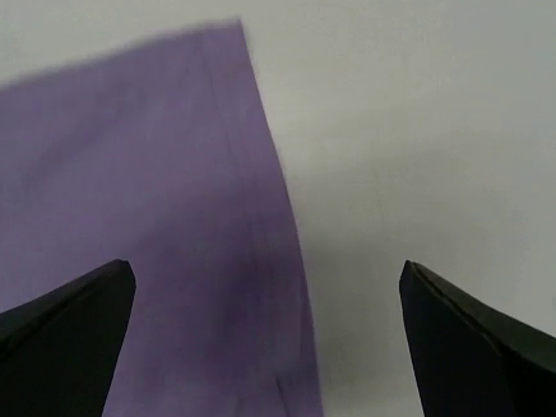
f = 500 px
(1) camera to the point at column 223, row 168 distance pls
[A] 23.6 cm
[B] 6.6 cm
[C] 12.5 cm
[D] 3.5 cm
Solution: A
(2) Please tell me the depth of the point at column 476, row 404 as seen from the camera.
[A] 2.7 cm
[B] 9.2 cm
[C] 16.9 cm
[D] 5.0 cm
Solution: B
(3) What's the straight distance from the point at column 212, row 398 over to the point at column 66, row 92?
[A] 15.8 cm
[B] 24.4 cm
Solution: A
(4) Estimate the real-world distance between the point at column 217, row 350 and the point at column 476, row 404.
[A] 16.5 cm
[B] 5.4 cm
[C] 9.4 cm
[D] 29.0 cm
Solution: A
(5) is the point at column 212, row 398 further away than 50 cm from cam
[A] No
[B] Yes
Solution: A
(6) From where this photo was taken, how far away is the point at column 217, row 350?
[A] 16.3 cm
[B] 11.0 cm
[C] 24.0 cm
[D] 7.5 cm
Solution: C
(7) distance from the point at column 344, row 131 to the point at column 9, row 297?
[A] 32.6 cm
[B] 17.4 cm
Solution: B
